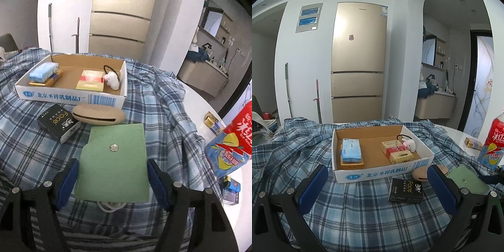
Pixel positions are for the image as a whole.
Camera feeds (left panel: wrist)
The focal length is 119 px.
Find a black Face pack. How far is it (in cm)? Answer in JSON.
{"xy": [58, 121], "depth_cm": 17.1}
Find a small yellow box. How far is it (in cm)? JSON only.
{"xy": [213, 123], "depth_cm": 23.9}
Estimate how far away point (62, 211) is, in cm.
11.5
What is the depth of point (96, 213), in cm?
12.1
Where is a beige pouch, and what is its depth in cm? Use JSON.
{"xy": [98, 116], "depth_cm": 15.7}
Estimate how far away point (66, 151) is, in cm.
16.7
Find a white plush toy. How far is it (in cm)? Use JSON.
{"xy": [113, 79], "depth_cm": 24.8}
